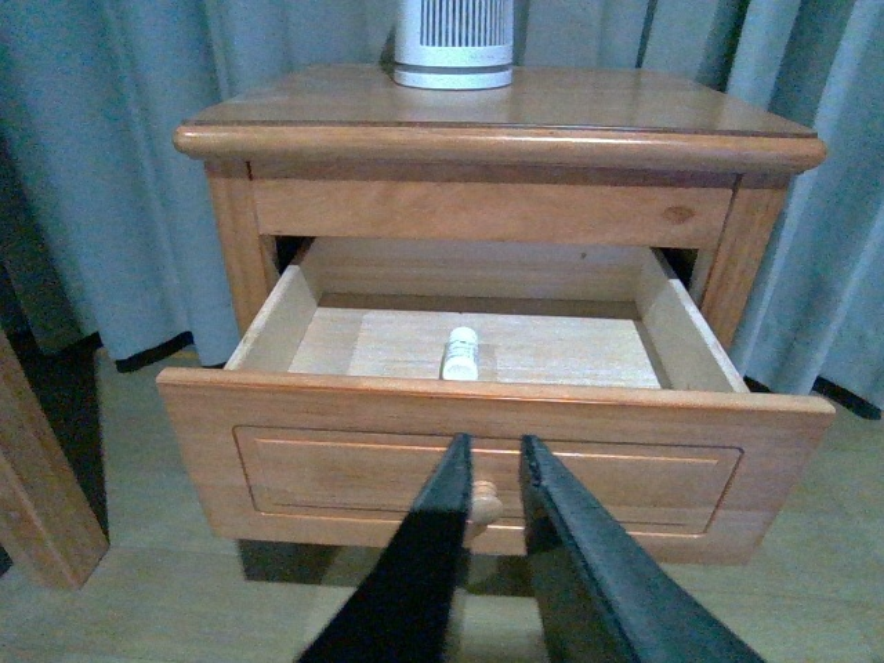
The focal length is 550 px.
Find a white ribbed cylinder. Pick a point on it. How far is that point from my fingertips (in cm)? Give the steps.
Where the fingertips would meet: at (489, 455), depth ≈ 10.2 cm
White ribbed cylinder: at (455, 42), depth ≈ 51.4 cm
Forward = object depth - fingertip depth = 51.4 - 10.2 = 41.2 cm
Right of the fingertips ≈ 0.4 cm
Down from the fingertips ≈ -30.0 cm
Straight-line distance = √(forward² + right² + down²) = √(41.2² + 0.4² + (-30.0)²) = 51.0 cm
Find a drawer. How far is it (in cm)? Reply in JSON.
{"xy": [278, 401], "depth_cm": 29.1}
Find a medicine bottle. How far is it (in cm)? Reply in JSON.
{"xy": [459, 354], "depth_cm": 42.2}
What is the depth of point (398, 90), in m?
0.521
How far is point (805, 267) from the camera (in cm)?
77.2
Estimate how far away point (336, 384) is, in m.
0.286
